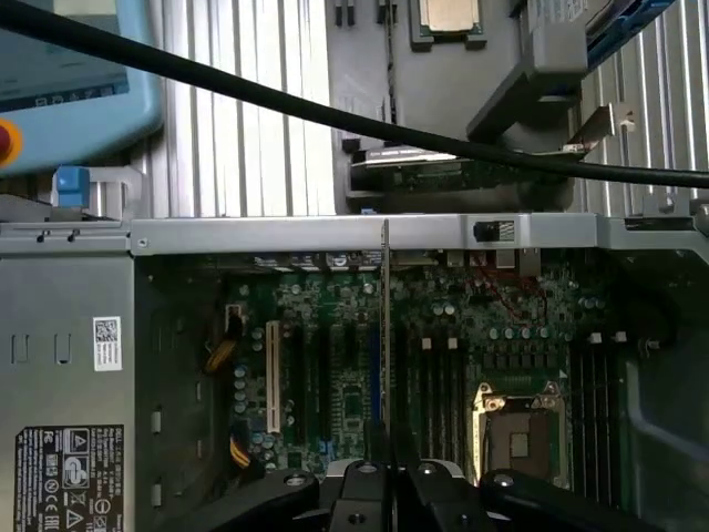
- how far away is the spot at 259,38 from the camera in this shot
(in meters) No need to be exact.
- 0.38m
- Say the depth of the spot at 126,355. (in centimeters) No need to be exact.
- 21cm
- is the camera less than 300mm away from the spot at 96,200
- No
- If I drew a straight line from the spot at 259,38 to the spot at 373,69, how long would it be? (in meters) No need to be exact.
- 0.11m
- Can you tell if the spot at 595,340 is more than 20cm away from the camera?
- Yes
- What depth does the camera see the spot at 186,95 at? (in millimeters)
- 378mm
